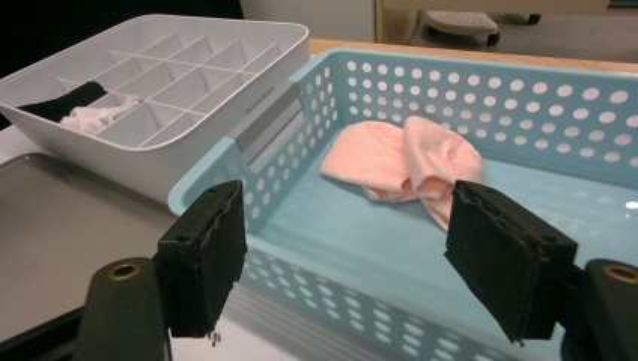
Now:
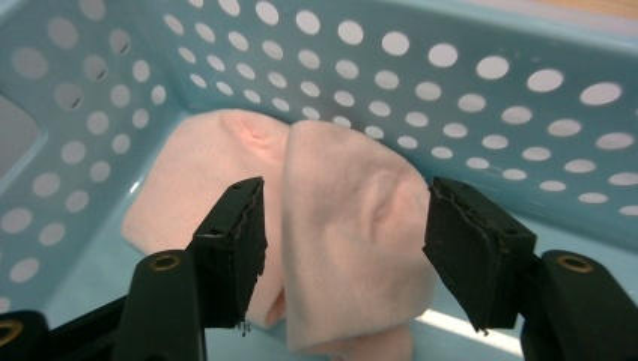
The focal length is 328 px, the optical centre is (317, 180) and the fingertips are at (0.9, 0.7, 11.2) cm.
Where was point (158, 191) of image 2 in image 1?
[339, 151]
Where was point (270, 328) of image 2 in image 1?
[396, 203]
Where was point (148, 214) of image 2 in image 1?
[333, 160]
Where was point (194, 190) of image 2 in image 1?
[358, 149]
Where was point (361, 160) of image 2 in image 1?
[440, 131]
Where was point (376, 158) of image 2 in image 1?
[448, 133]
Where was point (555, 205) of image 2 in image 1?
[555, 161]
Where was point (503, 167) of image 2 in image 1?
[515, 138]
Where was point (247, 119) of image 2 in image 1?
[379, 125]
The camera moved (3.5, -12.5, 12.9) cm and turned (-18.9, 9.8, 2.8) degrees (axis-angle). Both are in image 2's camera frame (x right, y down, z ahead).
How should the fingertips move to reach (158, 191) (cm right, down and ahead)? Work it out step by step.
Same point in image 1: (339, 151)
Lens distortion: small
Without the rotation = (339, 151) rotated by (18.9, -9.8, -2.8) degrees = (277, 34)
Parallax in y = 34 - 191 = -157 px
Pixels from centre = 34 - 180 = -146 px
Depth = (focal length × move down - pixels from centre × move ahead) / parallax = (328 × (-12.5) - (-146) × 12.9) / (-157) = (-4100 - (-1883.4)) / (-157) = -2216.6 / (-157) = 14.1 cm
Right of the camera = (x - centre x) × depth / focal length = (158 - 317) × 14.1 / 328 = -6.8 cm
Down from the camera = (y - centre y) × depth / focal length = (191 - 180) × 14.1 / 328 = 0.5 cm
From the fingertips = (right, down, depth) - fingertips = (-6.8, 0.5, 14.1) - (0.9, 0.7, 11.2) = (-7.7, -0.2, 2.9) cm
Is that point where the fingertips would close? no
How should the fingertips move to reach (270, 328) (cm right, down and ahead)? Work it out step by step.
Same point in image 1: (396, 203)
Lens distortion: small
Without the rotation = (396, 203) rotated by (18.9, -9.8, -2.8) degrees = (338, 91)
Parallax in y = 91 - 328 = -237 px
Pixels from centre = 91 - 180 = -89 px
Depth = (focal length × move down - pixels from centre × move ahead) / parallax = (328 × (-12.5) - (-89) × 12.9) / (-237) = (-4100 - (-1148.1)) / (-237) = -2951.9 / (-237) = 12.5 cm
Right of the camera = (x - centre x) × depth / focal length = (270 - 317) × 12.5 / 328 = -1.8 cm
Down from the camera = (y - centre y) × depth / focal length = (328 - 180) × 12.5 / 328 = 5.6 cm
From the fingertips = (right, down, depth) - fingertips = (-1.8, 5.6, 12.5) - (0.9, 0.7, 11.2) = (-2.7, 4.9, 1.3) cm
Is that point where the fingertips would close? no
